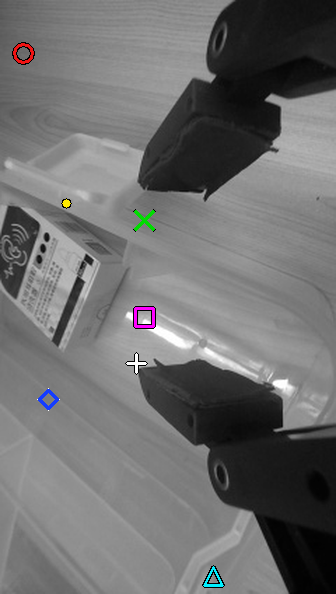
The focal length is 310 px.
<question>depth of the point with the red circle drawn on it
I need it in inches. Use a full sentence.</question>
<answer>From the look of it, the point with the red circle drawn on it is 10.8 inches from the camera.</answer>
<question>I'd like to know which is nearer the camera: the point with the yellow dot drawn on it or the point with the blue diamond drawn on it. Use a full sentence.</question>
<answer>In this photo, of the point with the yellow dot drawn on it and the point with the blue diamond drawn on it, the one closer to the camera is the point with the yellow dot drawn on it.</answer>
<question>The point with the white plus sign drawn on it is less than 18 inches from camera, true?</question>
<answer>yep</answer>
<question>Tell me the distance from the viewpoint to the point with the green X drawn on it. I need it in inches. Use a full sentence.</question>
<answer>The point with the green X drawn on it lies at roughly 9.4 inches from the camera.</answer>
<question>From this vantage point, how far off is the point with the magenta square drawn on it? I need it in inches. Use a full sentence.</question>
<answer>The camera is separated from the point with the magenta square drawn on it by 9.8 inches.</answer>
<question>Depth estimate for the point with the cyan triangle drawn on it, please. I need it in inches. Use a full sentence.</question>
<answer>In camera coordinates, the point with the cyan triangle drawn on it has a depth of 10.0 inches.</answer>
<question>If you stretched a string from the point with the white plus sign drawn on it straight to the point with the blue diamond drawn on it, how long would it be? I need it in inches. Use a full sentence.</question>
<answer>From the point with the white plus sign drawn on it to the point with the blue diamond drawn on it it is 5.2 inches.</answer>
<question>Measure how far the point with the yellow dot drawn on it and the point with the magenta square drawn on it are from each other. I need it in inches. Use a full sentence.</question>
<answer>The direct distance between the point with the yellow dot drawn on it and the point with the magenta square drawn on it works out to 4.9 inches.</answer>
